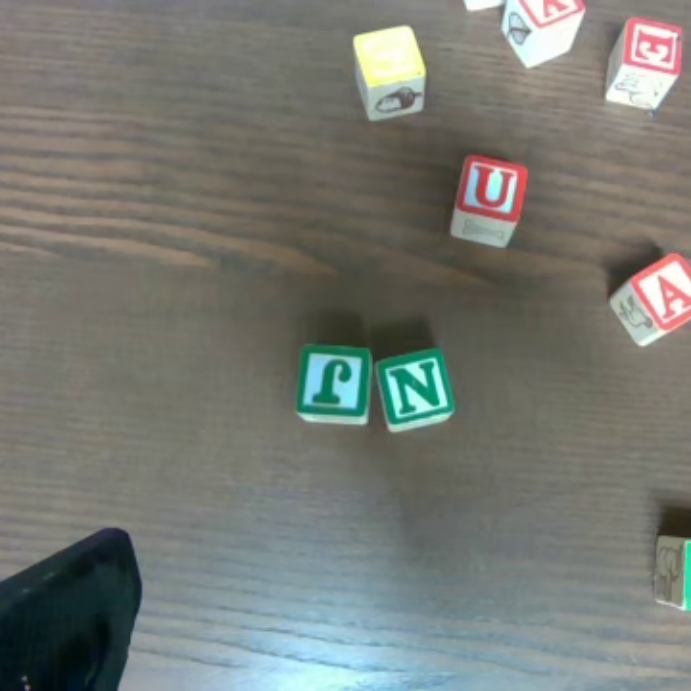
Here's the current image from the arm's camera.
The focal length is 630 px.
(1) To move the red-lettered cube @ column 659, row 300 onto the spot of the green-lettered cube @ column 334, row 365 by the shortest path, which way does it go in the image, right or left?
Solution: left
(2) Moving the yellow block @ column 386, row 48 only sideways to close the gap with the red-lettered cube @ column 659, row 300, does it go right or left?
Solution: right
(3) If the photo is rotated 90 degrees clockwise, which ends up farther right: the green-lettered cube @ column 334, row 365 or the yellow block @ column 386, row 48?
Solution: the yellow block
